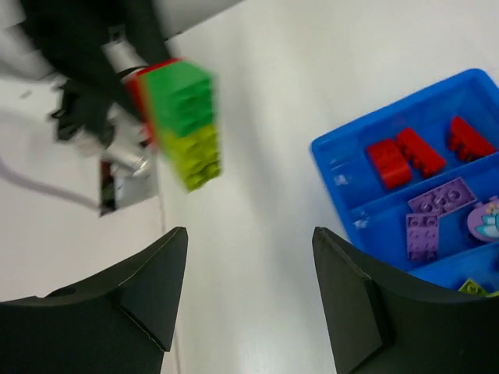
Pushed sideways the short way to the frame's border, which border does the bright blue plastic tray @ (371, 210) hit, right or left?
right
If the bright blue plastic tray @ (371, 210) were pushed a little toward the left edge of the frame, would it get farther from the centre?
no
